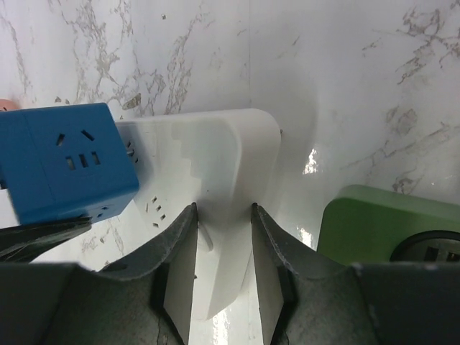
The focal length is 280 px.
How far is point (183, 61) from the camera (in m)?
0.197
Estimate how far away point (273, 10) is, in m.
0.156
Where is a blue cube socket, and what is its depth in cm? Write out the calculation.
Pixel: (66, 167)
Edges: (64, 106), (71, 216)
Apparent size = sqrt((71 - 64)**2 + (216 - 106)**2) = 110 px
Real size ~ 6.0 cm
Depth = focal length * real size / apparent size = 280 * 6.0 / 110 = 15.3 cm
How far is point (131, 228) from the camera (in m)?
0.257
